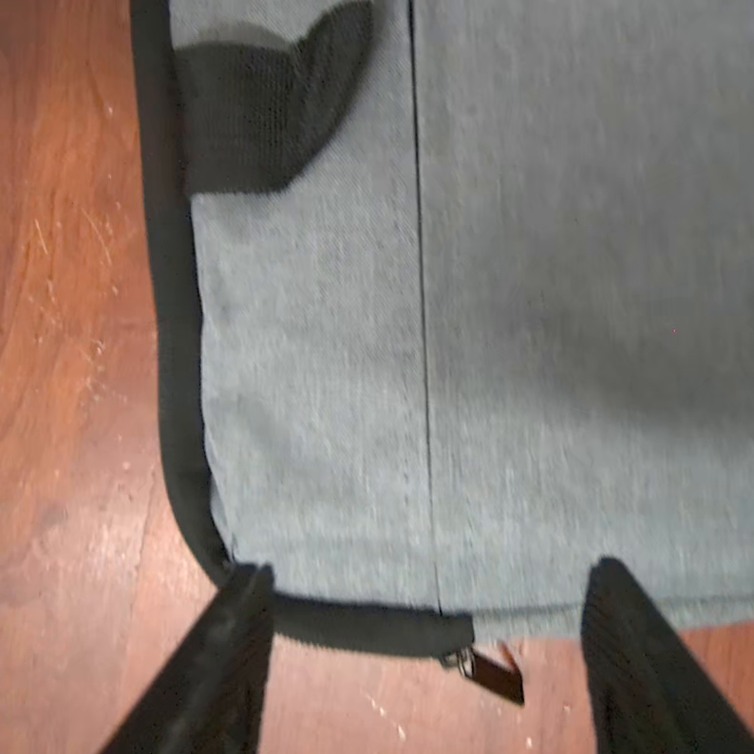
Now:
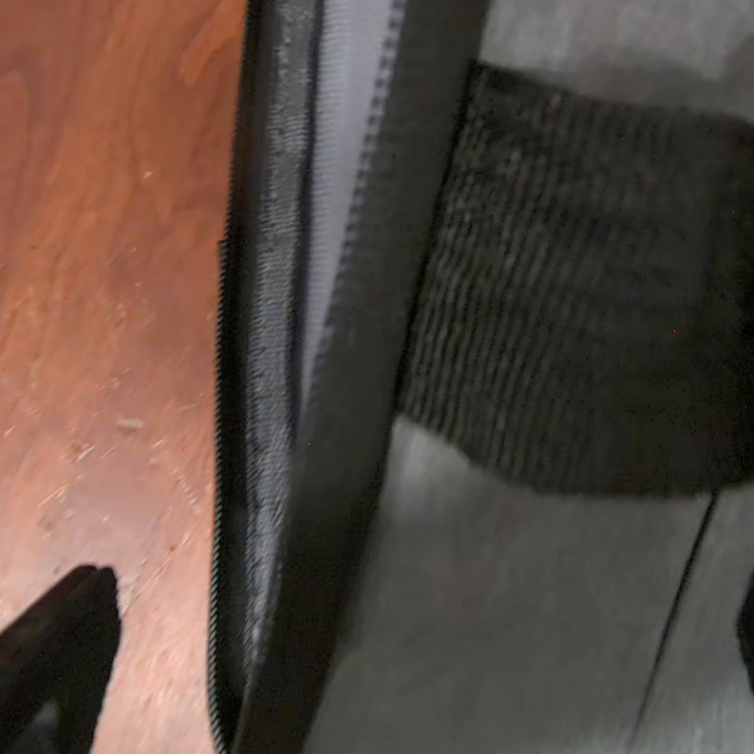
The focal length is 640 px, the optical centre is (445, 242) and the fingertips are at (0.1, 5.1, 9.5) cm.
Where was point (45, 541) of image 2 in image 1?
[83, 421]
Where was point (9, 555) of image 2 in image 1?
[59, 434]
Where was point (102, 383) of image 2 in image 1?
[104, 291]
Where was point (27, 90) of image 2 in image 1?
[5, 58]
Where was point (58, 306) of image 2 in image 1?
[60, 233]
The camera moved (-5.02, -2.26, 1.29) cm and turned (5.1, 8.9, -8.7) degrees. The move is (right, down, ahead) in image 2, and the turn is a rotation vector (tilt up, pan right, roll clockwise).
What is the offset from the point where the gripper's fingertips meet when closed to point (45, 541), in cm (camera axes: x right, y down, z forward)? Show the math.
Match in image 1: (83, 421)
Lens distortion: small
With the camera's turn undone = (83, 421) rotated by (-5.1, -8.9, 8.7) degrees = (-107, 435)
Parallax in x = -107 - 45 = -152 px
Pixels from centre = -107 - 445 = -552 px
Depth = (focal length * move right - pixels from centre * move ahead) / parallax = (640 * (-5.02) - (-552) * 1.29) / (-152) = (-3212.8 - (-712.08)) / (-152) = -2500.72 / (-152) = 16.5 cm
Right of the camera ~ -10.4 cm
Down from the camera ~ 7.2 cm
Offset = (right, down, depth) - fingertips = (-10.4, 7.2, 16.5) - (0.1, 5.1, 9.5) = (-10.5, 2.1, 7.0) cm
Between the fingers? no
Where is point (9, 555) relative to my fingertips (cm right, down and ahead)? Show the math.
Match in image 1: (59, 434)
Lens distortion: small
With the camera's turn undone = (59, 434) rotated by (-5.1, -8.9, 8.7) degrees = (-141, 447)
Parallax in x = -141 - 9 = -150 px
Pixels from centre = -141 - 445 = -586 px
Depth = (focal length * move right - pixels from centre * move ahead) / parallax = (640 * (-5.02) - (-586) * 1.29) / (-150) = (-3212.8 - (-755.94)) / (-150) = -2456.86 / (-150) = 16.4 cm
Right of the camera ~ -11.2 cm
Down from the camera ~ 7.4 cm
Offset = (right, down, depth) - fingertips = (-11.2, 7.4, 16.4) - (0.1, 5.1, 9.5) = (-11.3, 2.3, 6.9) cm
Between the fingers? no
